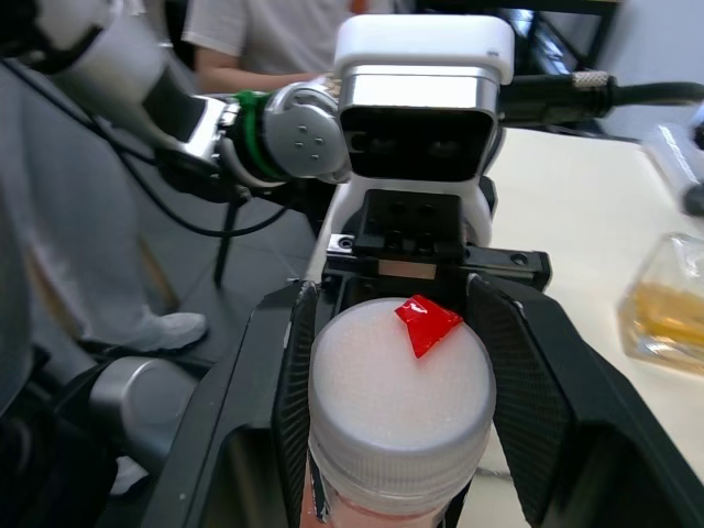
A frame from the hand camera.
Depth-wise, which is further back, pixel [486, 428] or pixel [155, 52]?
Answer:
pixel [155, 52]
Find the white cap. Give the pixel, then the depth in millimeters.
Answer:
[403, 384], 82 millimetres
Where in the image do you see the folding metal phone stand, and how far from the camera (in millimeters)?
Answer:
No folding metal phone stand in view
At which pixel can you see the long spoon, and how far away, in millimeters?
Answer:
Not in this picture
